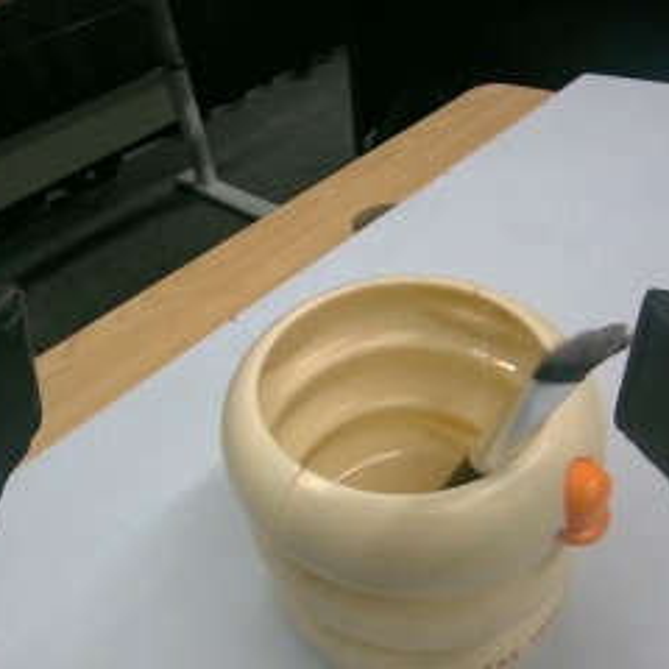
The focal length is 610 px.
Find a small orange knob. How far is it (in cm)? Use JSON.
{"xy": [589, 480], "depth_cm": 13.7}
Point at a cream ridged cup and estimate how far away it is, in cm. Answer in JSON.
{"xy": [416, 570], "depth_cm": 13.8}
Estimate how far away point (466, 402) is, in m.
0.22
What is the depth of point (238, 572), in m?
0.23
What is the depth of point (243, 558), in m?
0.24
